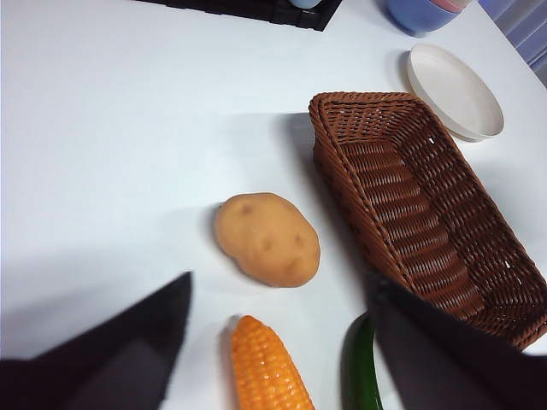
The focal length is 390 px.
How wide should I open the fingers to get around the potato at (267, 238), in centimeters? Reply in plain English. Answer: About 9.1 centimeters.
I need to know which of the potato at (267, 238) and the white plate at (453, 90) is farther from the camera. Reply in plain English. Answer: I think the white plate.
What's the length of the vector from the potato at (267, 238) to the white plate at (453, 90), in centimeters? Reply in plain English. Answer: About 56.2 centimeters.
